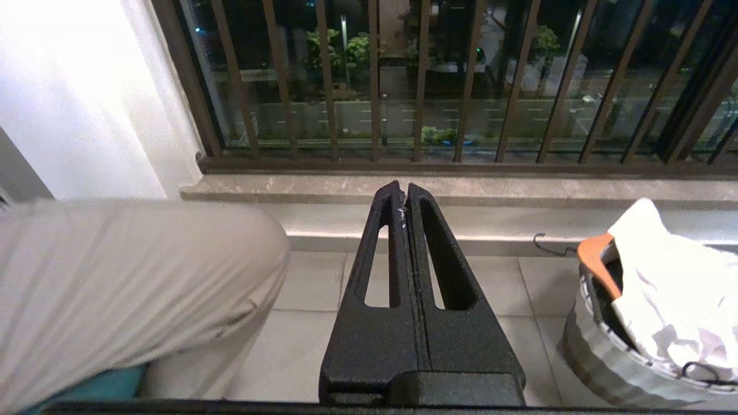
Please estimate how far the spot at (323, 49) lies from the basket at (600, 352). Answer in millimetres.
959 mm.
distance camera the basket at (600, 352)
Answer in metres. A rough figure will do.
0.79 m.
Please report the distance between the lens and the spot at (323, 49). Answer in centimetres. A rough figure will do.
97 cm.
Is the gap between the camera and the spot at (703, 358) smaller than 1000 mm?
Yes.
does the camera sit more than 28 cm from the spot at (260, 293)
Yes.
